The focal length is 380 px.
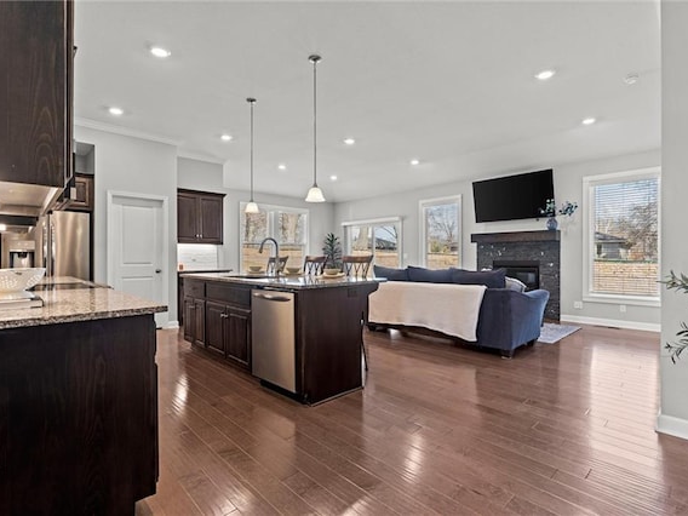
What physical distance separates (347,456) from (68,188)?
2.18 meters

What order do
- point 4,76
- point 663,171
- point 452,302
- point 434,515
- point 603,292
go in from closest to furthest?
point 4,76 → point 434,515 → point 663,171 → point 452,302 → point 603,292

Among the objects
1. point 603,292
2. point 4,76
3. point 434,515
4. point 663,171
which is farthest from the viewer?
point 603,292

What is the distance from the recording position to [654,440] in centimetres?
230

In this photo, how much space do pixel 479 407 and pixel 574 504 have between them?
111 cm

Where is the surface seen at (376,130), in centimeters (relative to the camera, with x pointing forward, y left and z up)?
(545, -45, 181)

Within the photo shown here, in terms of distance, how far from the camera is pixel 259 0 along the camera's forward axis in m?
2.64

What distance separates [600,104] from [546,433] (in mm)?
4034

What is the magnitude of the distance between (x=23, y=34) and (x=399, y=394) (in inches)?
117

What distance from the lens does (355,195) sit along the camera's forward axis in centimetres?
969

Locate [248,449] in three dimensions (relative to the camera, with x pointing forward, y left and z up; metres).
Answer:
(2.18, 0.54, -1.10)

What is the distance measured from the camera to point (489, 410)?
9.04 feet

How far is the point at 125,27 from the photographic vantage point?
292 cm

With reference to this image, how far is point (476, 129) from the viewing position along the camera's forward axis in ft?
17.8

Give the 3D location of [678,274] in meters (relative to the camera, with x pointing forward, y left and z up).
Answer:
(2.38, -2.04, -0.10)

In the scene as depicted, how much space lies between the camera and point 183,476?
191cm

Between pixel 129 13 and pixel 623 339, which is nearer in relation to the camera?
pixel 129 13

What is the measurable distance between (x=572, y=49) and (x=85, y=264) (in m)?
5.91

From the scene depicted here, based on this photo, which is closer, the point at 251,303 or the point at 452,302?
the point at 251,303

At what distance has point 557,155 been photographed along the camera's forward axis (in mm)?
6327

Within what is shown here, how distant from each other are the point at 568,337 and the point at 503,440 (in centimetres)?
360

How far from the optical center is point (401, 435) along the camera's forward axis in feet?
7.73

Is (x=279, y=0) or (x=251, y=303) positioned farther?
(x=251, y=303)
